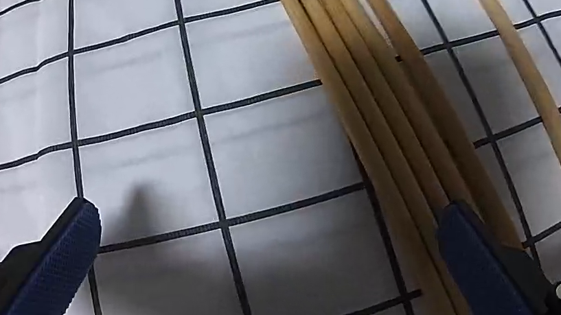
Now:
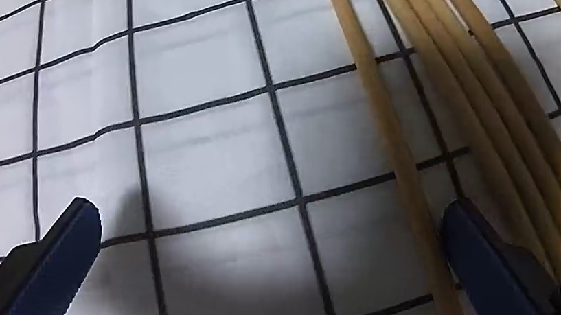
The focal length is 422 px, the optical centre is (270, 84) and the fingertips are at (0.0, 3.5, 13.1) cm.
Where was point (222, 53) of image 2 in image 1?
[156, 76]
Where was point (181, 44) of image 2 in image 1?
[118, 66]
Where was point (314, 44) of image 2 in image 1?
[244, 68]
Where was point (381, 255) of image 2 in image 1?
[298, 276]
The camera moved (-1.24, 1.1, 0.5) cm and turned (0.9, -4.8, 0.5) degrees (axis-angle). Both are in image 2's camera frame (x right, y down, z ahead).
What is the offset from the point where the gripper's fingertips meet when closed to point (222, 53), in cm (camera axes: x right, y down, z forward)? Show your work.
Match in image 1: (156, 76)
Lens distortion: small
With the camera's turn undone = (156, 76) rotated by (-0.9, 4.8, -0.5) degrees = (193, 84)
Disparity in y = 84 - 53 = 31 px
Pixels from centre = 84 - 84 = 0 px
Depth = (focal length * move down - pixels from centre * move ahead) / disparity = (422 * 1.1 - 0 * 0.5) / 31 = (464.2 - 0) / 31 = 464.2 / 31 = 15.0 cm
Right of the camera = (x - centre x) * depth / focal length = (222 - 270) * 15.0 / 422 = -1.7 cm
Down from the camera = (y - centre y) * depth / focal length = (53 - 84) * 15.0 / 422 = -1.1 cm
Offset = (right, down, depth) - fingertips = (-1.7, -1.1, 15.0) - (0.0, 3.5, 13.1) = (-1.7, -4.6, 1.9) cm
Between the fingers? no
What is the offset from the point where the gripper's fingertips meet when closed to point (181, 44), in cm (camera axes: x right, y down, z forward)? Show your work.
Match in image 1: (118, 66)
Lens distortion: small
With the camera's turn undone = (118, 66) rotated by (-0.9, 4.8, -0.5) degrees = (157, 74)
Disparity in y = 74 - 44 = 30 px
Pixels from centre = 74 - 84 = -10 px
Depth = (focal length * move down - pixels from centre * move ahead) / disparity = (422 * 1.1 - (-10) * 0.5) / 30 = (464.2 - (-5)) / 30 = 469.2 / 30 = 15.6 cm
Right of the camera = (x - centre x) * depth / focal length = (181 - 270) * 15.6 / 422 = -3.3 cm
Down from the camera = (y - centre y) * depth / focal length = (44 - 84) * 15.6 / 422 = -1.5 cm
Offset = (right, down, depth) - fingertips = (-3.3, -1.5, 15.6) - (0.0, 3.5, 13.1) = (-3.3, -5.0, 2.5) cm
Between the fingers? no
